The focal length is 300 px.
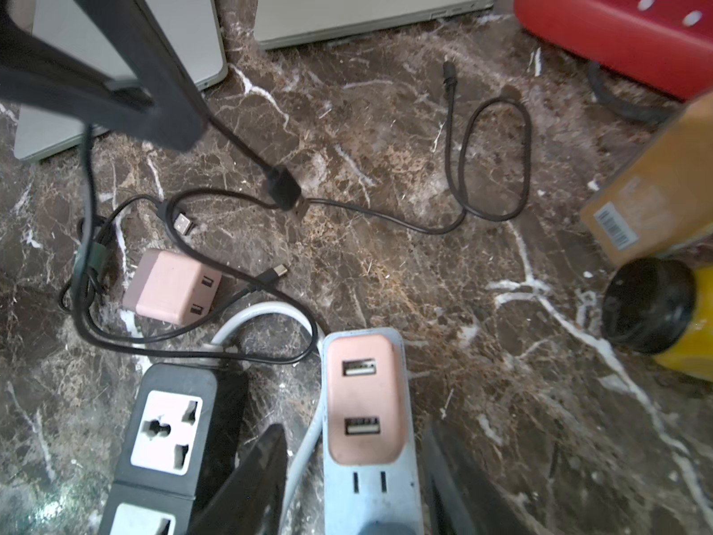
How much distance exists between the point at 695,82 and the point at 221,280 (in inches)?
12.61

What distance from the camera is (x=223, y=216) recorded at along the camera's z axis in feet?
0.757

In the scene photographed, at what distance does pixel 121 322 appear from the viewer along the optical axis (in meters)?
0.217

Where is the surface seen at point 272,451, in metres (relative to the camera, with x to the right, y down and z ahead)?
(-0.022, 0.045, 0.079)

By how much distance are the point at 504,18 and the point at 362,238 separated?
21.1 centimetres

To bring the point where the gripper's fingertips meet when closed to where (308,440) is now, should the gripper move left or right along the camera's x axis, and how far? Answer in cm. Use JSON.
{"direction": "left", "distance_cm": 2.6}

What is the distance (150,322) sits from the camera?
21.3 centimetres

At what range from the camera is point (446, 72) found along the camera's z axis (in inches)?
9.08

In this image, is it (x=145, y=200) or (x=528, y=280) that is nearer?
(x=528, y=280)

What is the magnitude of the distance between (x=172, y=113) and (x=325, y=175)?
0.434ft

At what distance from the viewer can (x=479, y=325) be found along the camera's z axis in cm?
17.7

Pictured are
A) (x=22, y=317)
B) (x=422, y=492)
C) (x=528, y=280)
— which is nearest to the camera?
(x=422, y=492)

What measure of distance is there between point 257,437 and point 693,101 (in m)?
0.249

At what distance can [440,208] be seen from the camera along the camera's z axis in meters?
0.203

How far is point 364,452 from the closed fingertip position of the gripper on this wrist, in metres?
0.009

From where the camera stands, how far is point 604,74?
0.212 m

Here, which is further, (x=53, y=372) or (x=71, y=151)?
(x=71, y=151)

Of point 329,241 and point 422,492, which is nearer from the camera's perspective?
point 422,492

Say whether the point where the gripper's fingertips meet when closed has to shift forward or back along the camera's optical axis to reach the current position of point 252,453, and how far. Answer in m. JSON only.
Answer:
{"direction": "back", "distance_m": 0.018}

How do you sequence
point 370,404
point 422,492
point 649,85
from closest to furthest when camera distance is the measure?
point 370,404 < point 422,492 < point 649,85

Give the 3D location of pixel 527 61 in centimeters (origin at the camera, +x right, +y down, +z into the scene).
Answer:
(13.1, -14.7, 22.8)

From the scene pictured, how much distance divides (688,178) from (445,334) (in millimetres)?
121

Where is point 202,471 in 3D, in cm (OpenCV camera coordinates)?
(-7.7, 9.5, 15.1)

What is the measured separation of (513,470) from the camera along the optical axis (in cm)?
15.3

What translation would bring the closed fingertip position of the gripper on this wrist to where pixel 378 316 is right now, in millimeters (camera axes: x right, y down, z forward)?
(13, -21, 92)

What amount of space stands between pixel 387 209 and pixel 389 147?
0.160ft

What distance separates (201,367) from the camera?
168 millimetres
